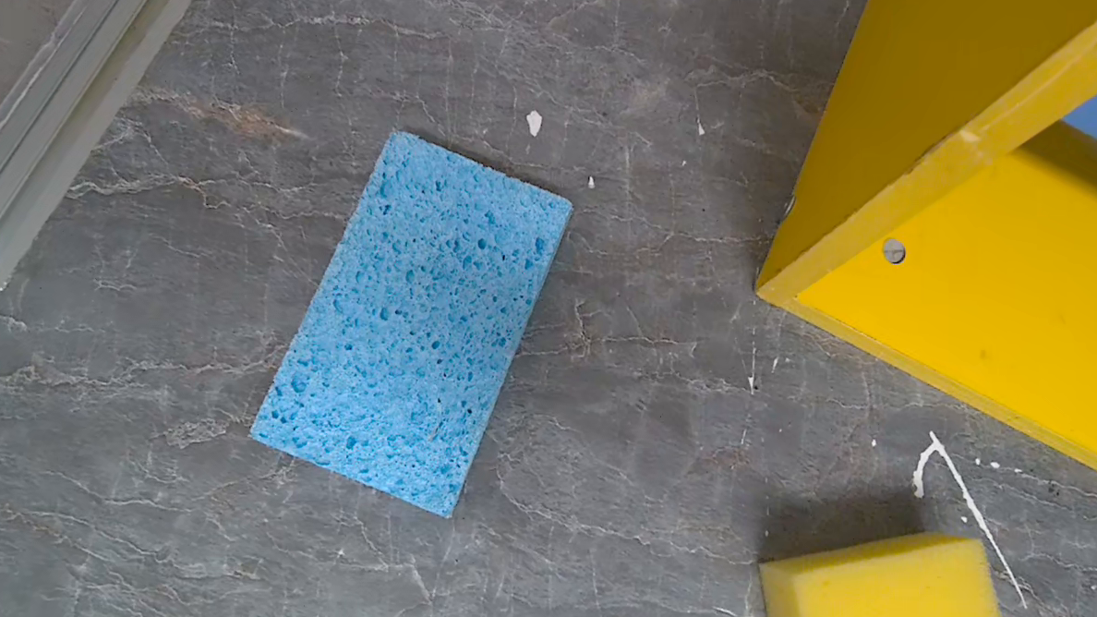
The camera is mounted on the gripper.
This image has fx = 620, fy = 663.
[request] Camera-to-yellow sponge at (893, 600) range?
[reply] Around 20.6 cm.
[request] Jaw opening for the blue sponge at (389, 381)?
[reply] Around 7.4 cm.
[request] I need the actual distance from the blue sponge at (389, 381) to the yellow sponge at (893, 600), not the on-screen one.
[reply] Around 18.6 cm.
[request] Measure longest side of the blue sponge at (389, 381).
[reply] Around 11.9 cm.
